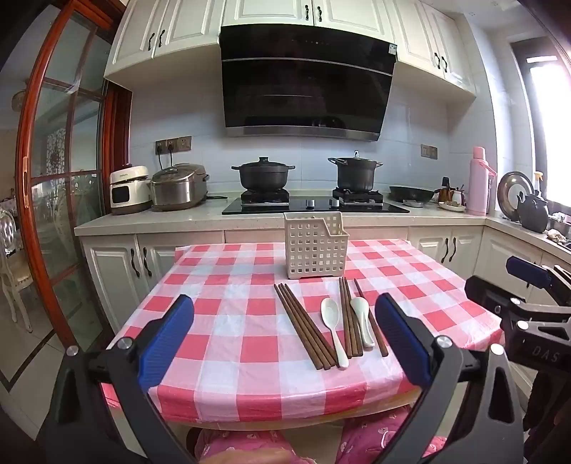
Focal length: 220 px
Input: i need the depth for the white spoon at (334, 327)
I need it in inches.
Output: 13.6
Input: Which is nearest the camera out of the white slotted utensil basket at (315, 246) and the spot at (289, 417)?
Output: spot at (289, 417)
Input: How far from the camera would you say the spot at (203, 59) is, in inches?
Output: 33.5
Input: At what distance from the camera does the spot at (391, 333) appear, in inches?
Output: 3.5
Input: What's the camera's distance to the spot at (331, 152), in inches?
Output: 50.1
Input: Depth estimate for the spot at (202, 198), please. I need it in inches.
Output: 42.7
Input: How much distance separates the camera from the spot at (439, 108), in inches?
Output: 47.2
